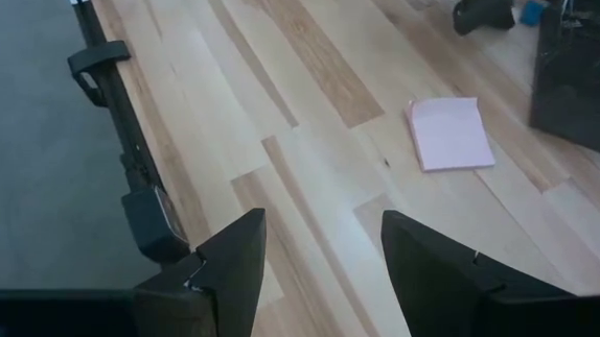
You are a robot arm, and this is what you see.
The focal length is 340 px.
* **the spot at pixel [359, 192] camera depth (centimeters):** 31.8
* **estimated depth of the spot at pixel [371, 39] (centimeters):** 40.8
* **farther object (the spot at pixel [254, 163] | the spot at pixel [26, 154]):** spot at pixel [26, 154]
